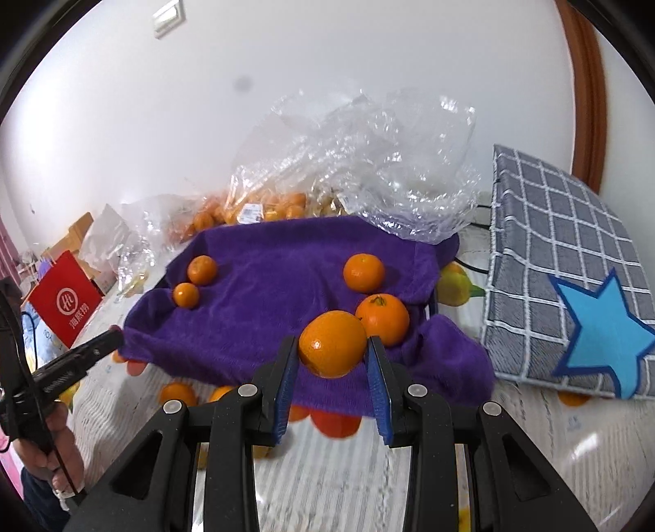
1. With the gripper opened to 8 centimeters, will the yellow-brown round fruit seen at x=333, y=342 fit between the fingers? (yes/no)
yes
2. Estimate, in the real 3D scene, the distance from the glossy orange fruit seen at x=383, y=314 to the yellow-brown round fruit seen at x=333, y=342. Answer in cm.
8.1
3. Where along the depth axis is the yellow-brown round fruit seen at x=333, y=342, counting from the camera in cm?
10.9
